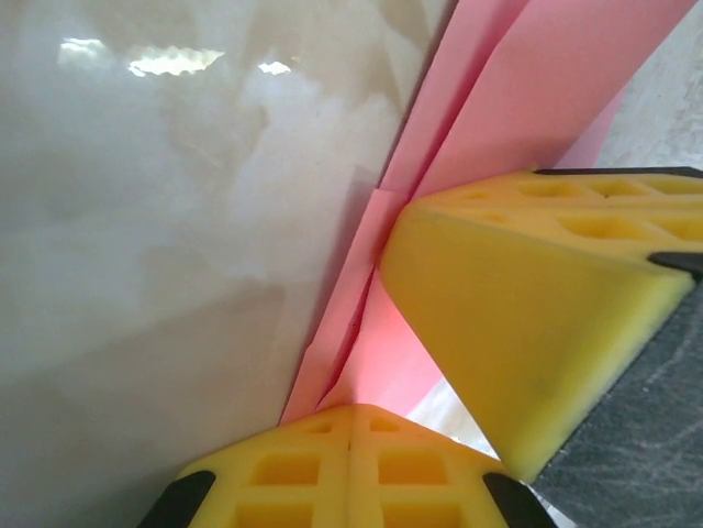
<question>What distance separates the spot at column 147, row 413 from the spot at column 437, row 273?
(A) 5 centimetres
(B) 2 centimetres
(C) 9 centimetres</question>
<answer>(A)</answer>
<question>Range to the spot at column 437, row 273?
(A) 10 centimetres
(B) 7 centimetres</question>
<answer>(B)</answer>
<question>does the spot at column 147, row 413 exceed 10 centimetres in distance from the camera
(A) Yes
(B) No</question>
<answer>(B)</answer>
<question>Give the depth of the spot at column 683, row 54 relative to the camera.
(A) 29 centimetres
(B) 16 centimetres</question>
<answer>(B)</answer>
